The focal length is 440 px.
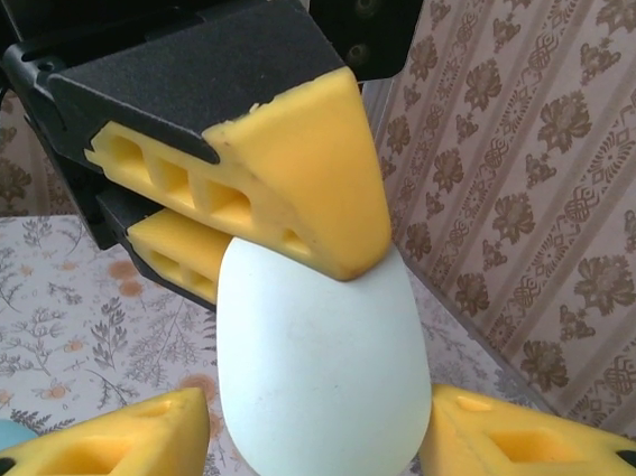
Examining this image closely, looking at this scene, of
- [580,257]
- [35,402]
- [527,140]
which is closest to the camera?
[35,402]

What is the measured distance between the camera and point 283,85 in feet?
0.264

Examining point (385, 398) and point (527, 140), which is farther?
point (527, 140)

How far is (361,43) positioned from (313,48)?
0.235 ft

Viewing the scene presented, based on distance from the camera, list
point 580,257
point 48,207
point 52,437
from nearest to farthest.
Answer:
point 52,437 < point 580,257 < point 48,207

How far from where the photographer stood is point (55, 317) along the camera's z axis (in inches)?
18.92

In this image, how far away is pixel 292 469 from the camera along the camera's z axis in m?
0.076

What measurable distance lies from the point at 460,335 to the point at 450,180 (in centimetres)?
24.3

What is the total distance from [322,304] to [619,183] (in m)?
0.520

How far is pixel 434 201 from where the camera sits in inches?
28.86

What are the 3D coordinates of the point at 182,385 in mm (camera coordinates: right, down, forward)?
(-140, 153, 446)

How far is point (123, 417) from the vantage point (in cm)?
7.6

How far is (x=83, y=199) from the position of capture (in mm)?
123

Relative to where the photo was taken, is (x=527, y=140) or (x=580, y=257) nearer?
(x=580, y=257)

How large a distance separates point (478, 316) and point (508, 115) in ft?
0.957

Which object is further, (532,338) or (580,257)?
(532,338)

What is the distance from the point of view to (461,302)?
69.0cm

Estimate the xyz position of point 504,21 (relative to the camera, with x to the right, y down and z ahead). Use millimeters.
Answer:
(253, -294, 598)

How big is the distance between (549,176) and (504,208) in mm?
77

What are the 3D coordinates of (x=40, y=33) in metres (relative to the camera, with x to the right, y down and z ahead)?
(-0.063, -0.047, 0.097)

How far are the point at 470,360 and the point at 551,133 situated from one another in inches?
12.01

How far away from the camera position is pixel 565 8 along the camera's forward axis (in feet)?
1.718

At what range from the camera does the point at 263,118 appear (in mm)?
75
